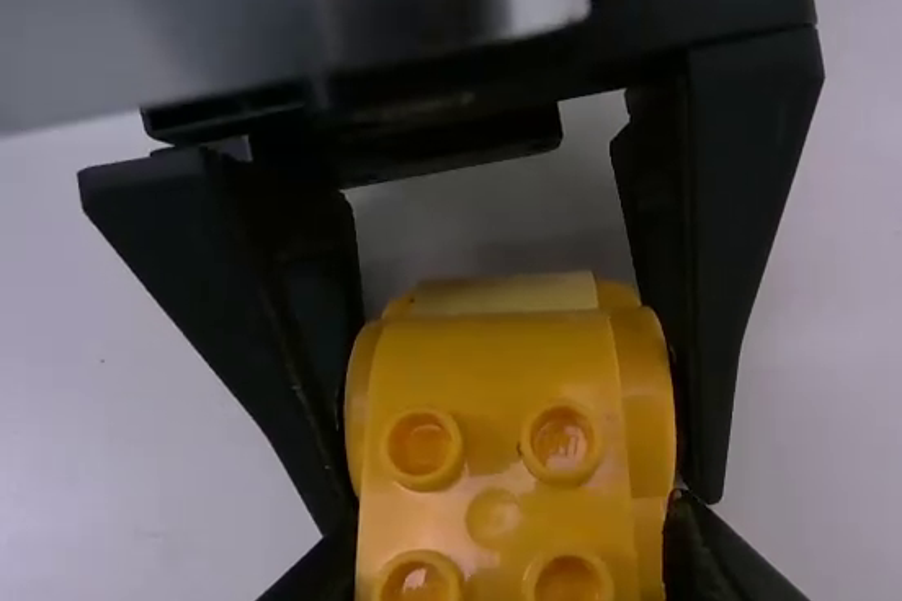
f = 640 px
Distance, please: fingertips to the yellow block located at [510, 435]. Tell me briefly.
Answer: The yellow block located at [510, 435] is 25 mm away.
